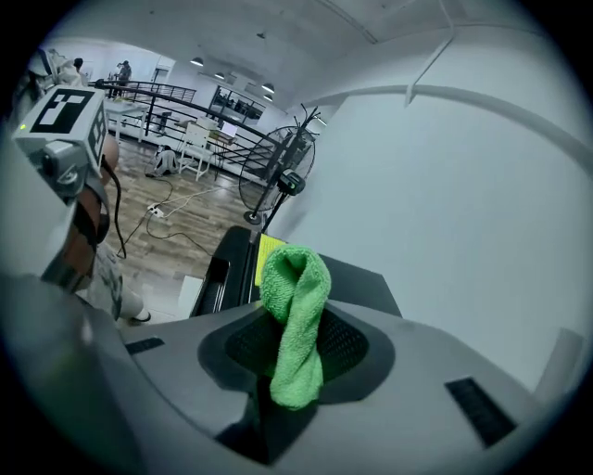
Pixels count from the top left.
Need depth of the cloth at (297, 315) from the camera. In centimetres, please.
8

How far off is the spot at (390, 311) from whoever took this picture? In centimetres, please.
26

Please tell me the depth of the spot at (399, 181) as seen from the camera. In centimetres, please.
59

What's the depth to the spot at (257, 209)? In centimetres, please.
205

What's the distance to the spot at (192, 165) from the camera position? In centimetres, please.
205

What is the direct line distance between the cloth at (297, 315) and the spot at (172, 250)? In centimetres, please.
162

